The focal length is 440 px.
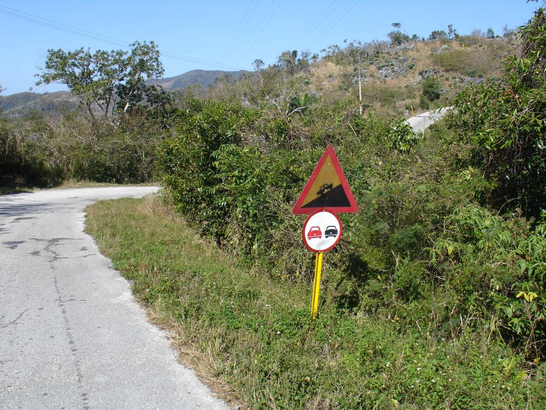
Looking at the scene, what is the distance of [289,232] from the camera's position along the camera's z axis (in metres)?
7.16

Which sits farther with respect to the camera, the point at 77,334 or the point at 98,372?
the point at 77,334

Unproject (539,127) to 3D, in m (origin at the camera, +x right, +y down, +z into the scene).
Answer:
(3.32, -0.96, 5.51)

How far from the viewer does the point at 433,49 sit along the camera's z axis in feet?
217

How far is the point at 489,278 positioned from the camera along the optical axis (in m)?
4.83

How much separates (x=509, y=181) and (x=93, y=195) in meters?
18.2

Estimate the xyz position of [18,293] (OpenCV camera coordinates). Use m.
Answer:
(-3.65, 1.27, 6.37)

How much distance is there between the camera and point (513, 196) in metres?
6.56

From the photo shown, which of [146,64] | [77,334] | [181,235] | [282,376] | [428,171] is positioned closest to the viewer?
[282,376]

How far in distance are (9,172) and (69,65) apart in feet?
45.7

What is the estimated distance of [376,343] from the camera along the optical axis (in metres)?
4.53

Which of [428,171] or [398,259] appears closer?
[398,259]

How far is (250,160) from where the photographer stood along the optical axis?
311 inches

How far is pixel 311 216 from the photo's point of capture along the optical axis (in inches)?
185

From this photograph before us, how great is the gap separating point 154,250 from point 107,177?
21.1m

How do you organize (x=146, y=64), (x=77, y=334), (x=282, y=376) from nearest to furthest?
1. (x=282, y=376)
2. (x=77, y=334)
3. (x=146, y=64)

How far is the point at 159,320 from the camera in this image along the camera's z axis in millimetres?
5359

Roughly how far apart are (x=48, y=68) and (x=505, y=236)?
3704 cm

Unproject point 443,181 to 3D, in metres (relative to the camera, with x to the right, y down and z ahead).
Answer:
(2.58, -0.36, 6.72)

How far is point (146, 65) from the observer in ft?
123

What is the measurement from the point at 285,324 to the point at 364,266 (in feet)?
5.68

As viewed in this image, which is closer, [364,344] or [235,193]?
[364,344]

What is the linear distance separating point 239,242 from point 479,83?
16.3 ft
